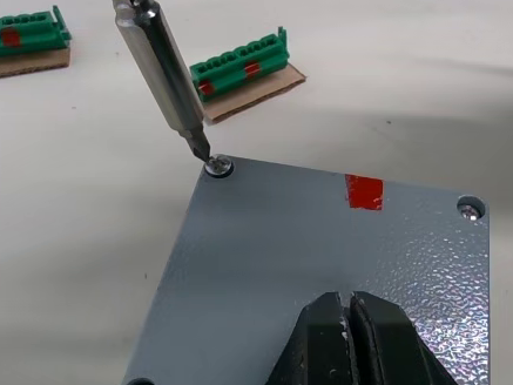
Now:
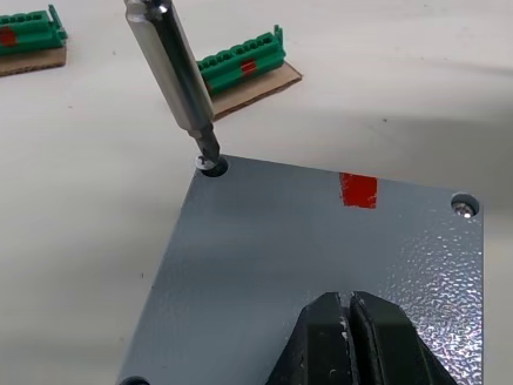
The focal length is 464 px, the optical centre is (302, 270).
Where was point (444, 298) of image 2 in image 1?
[450, 301]
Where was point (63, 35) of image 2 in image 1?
[67, 36]
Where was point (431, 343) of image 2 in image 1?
[437, 345]
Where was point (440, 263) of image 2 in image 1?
[447, 265]
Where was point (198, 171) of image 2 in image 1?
[204, 173]
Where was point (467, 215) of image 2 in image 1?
[473, 217]
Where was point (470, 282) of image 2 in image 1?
[476, 284]
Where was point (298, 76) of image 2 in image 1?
[302, 78]
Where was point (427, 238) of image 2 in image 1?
[433, 239]
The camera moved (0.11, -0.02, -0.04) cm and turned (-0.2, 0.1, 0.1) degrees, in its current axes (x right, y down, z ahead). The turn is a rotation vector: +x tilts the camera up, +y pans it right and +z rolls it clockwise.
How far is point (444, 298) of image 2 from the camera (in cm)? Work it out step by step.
In image 1: (450, 301)
Lens distortion: small
Without the rotation = (450, 301) rotated by (0.2, -0.1, -0.1) degrees = (449, 299)
Shift in x = 449 - 444 = 5 px, too small to triangulate
Depth ≈ 10.2 cm
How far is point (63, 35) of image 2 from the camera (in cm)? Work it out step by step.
In image 1: (67, 36)
Lens distortion: small
Without the rotation = (67, 36) rotated by (0.2, -0.1, -0.1) degrees = (65, 34)
Shift in x = 65 - 63 = 2 px, too small to triangulate
Depth ≈ 20.7 cm
